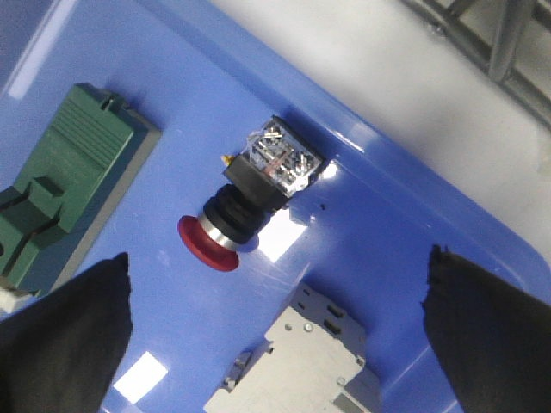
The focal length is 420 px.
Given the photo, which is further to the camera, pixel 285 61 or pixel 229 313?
pixel 229 313

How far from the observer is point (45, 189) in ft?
0.721

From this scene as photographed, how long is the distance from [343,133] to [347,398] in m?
0.122

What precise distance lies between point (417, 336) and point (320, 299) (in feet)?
0.177

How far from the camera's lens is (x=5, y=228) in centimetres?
21.6

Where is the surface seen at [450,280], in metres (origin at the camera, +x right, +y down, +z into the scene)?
(0.037, 0.020, 0.090)

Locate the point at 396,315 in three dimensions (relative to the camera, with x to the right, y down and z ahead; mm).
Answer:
(63, 67, 223)

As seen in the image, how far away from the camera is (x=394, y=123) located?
214 mm

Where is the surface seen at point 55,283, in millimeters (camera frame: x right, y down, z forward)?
(-131, 57, 252)

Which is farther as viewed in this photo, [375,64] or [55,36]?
[55,36]

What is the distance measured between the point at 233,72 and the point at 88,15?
98 mm

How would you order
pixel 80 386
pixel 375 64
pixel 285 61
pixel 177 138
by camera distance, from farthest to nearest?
pixel 177 138
pixel 375 64
pixel 285 61
pixel 80 386

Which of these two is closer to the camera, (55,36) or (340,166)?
(340,166)

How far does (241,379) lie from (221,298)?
5.0 cm

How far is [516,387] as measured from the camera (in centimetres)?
7.0

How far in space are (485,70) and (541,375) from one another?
158mm

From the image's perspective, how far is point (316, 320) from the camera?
0.198m

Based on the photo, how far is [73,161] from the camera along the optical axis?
8.72 inches

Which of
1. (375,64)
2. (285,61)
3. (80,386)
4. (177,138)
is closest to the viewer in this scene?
(80,386)

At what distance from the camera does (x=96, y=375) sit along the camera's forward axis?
0.083m

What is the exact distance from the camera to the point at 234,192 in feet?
0.679

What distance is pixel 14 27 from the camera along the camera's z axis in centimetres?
24.1

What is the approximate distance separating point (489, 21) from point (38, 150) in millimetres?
231
